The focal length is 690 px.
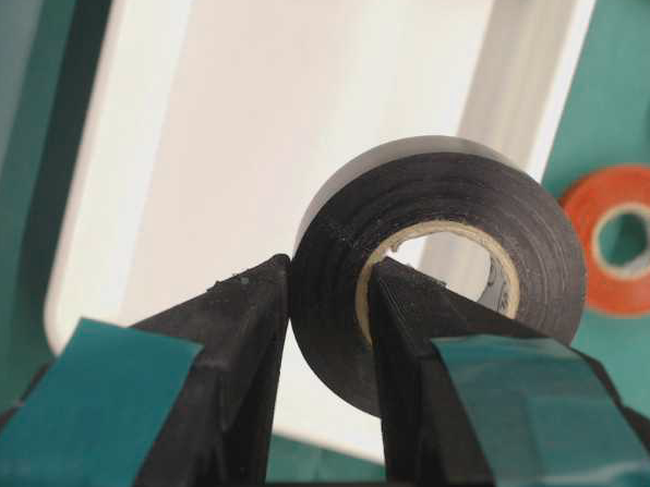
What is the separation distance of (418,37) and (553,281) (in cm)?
24.9

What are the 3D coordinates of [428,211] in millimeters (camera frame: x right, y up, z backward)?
(21, 6, -142)

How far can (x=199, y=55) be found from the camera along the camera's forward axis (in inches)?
14.47

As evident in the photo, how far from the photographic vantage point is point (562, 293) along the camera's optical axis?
146 millimetres

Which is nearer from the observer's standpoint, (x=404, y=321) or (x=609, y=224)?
(x=404, y=321)

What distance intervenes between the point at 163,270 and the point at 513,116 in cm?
20.5

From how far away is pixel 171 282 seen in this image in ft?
1.253

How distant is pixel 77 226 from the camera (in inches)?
13.10

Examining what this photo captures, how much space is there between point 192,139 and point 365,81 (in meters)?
0.098

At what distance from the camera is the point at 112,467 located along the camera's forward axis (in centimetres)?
6.6

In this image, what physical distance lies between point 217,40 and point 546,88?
170 millimetres

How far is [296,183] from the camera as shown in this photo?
374 mm

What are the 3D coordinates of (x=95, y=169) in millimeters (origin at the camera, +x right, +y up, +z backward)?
(-111, 36, -334)

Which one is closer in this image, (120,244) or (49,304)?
(49,304)

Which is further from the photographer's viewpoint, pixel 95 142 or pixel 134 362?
pixel 95 142

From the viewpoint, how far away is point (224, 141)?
373 mm

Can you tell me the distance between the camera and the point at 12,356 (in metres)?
0.387

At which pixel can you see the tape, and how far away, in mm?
(443, 266), 369 mm
